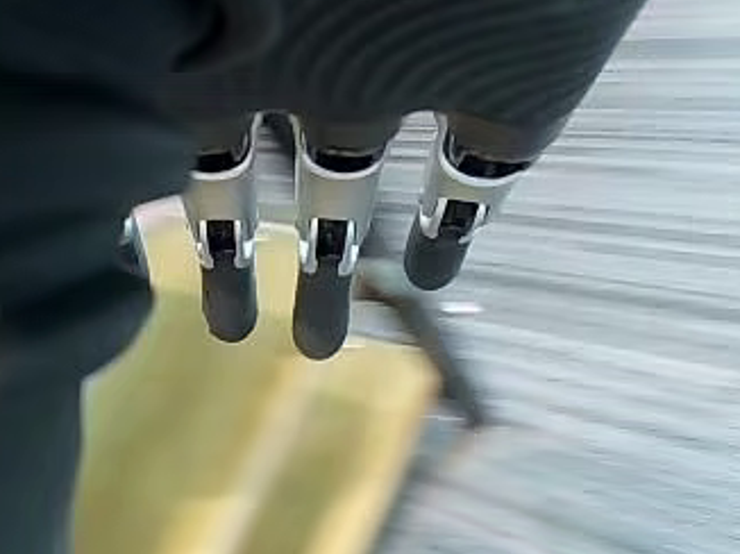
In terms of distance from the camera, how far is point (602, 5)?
0.07 metres

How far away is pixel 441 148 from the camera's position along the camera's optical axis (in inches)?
5.06

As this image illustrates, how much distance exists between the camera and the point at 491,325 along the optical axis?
64.8 centimetres

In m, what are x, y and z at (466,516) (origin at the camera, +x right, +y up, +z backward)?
(0.080, -0.199, -0.563)

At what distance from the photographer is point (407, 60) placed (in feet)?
0.23

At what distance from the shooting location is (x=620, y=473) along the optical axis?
54.8 centimetres

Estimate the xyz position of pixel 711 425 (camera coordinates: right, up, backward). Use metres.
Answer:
(0.257, -0.115, -0.549)

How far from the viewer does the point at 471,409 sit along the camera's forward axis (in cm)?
60.9

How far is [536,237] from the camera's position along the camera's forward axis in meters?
0.68

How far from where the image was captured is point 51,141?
4.6cm

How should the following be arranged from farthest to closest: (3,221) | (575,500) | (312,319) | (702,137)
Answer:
1. (702,137)
2. (575,500)
3. (312,319)
4. (3,221)

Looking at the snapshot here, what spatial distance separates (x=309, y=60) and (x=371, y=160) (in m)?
0.06

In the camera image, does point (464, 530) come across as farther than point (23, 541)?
Yes

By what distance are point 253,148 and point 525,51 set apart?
57mm

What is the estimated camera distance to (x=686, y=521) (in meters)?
0.52

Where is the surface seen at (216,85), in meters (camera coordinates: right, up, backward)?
(-0.015, 0.019, -0.069)

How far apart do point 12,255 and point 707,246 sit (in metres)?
0.66

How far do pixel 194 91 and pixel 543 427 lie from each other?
56.1 cm

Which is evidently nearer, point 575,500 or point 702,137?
point 575,500

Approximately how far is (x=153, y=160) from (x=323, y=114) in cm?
2.7

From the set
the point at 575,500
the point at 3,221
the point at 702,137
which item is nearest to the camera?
the point at 3,221

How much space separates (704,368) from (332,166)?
0.53 meters

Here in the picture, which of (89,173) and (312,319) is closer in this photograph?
(89,173)
